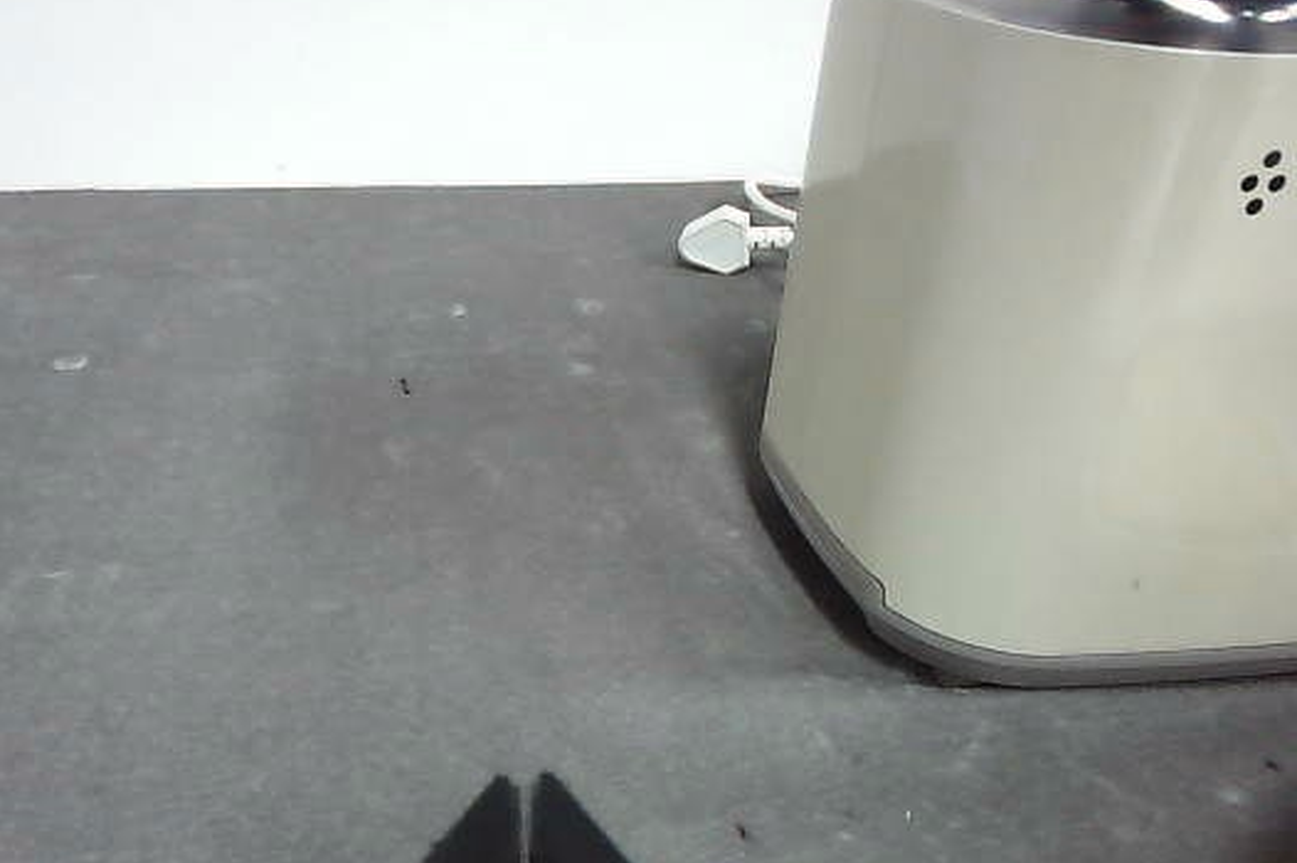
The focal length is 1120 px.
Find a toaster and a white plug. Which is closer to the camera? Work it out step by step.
Toaster: at (1031, 430), depth ≈ 26.5 cm
White plug: at (723, 240), depth ≈ 59.4 cm
Depths: 26.5 < 59.4
Closer to the camera: toaster
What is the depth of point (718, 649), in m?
0.334
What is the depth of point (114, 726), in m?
0.301
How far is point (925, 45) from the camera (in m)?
0.257
